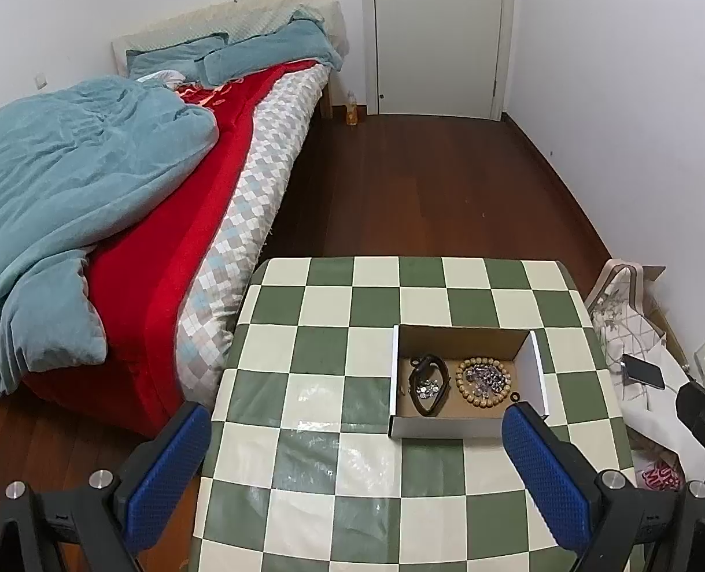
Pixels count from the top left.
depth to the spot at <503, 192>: 5.1 ft
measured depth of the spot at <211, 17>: 5.3 ft
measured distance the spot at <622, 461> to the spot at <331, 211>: 4.4 ft
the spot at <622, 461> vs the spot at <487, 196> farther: the spot at <487, 196>
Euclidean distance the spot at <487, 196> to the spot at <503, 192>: 0.3 ft
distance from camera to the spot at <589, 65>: 3.4 ft
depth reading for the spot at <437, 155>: 5.9 ft
